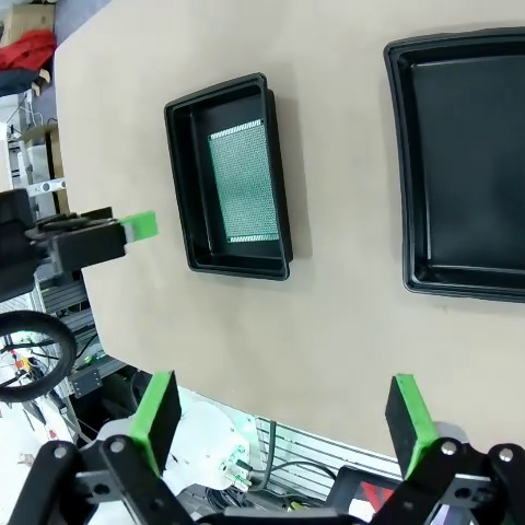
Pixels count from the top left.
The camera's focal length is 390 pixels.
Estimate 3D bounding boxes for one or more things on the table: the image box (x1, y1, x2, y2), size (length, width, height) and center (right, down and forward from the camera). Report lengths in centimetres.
1. black plastic tray: [165, 73, 293, 280]; [19.0, 13.9, 3.1]; [-3.2, -8.2, 38.8] cm

